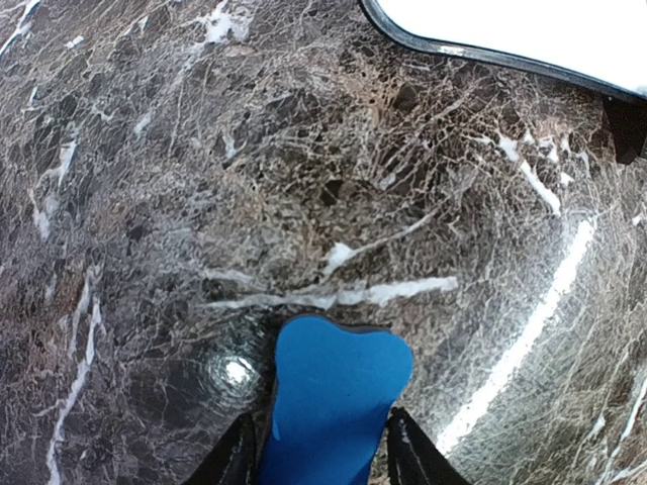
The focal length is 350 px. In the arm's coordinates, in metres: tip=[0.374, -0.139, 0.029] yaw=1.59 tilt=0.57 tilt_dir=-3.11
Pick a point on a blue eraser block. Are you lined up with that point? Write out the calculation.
Blue eraser block: pixel (342, 378)
Spot straight below the gripper: (323, 427)
Offset right in the picture ≈ 0.005 m
Offset up in the picture ≈ 0.018 m
Picture right, in the arm's axes = (cos(yaw), sin(yaw)) = (cos(1.59), sin(1.59)) = (-0.019, 1.000)
Picture up, in the arm's axes = (-sin(yaw), cos(yaw)) = (-1.000, -0.019)
Move = offset right · picture right + offset up · picture up = 0.005 · (-0.019, 1.000) + 0.018 · (-1.000, -0.019) = (-0.018, 0.005) m
Target = tip + move = (0.374, -0.139) + (-0.018, 0.005) = (0.356, -0.134) m
Length of the move = √((-0.018)² + 0.005²) = 0.019 m
Lined up (within 0.02 m)? 0.019 < 0.02, so yes
